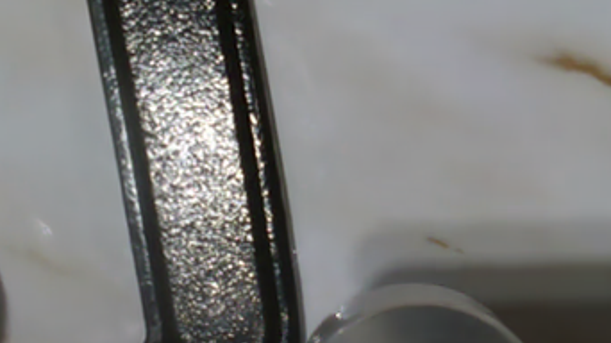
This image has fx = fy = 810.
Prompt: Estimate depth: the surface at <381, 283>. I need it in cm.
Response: Roughly 25.2 cm from the viewpoint.

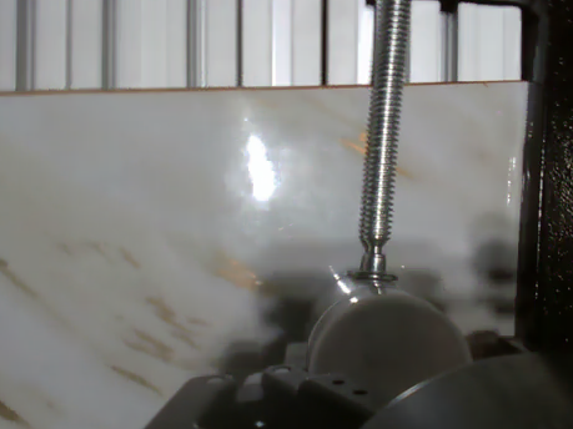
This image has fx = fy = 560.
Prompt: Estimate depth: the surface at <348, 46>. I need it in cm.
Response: Roughly 30.9 cm from the viewpoint.

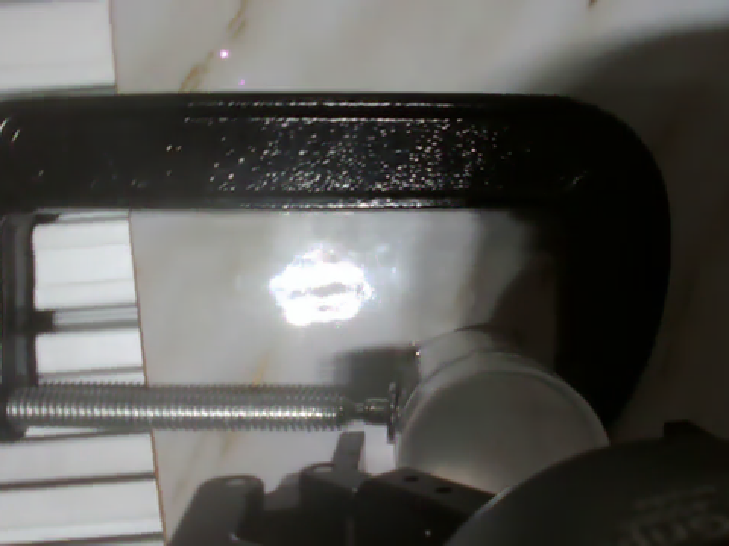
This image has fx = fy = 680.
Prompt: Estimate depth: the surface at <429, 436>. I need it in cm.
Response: Roughly 21.0 cm from the viewpoint.

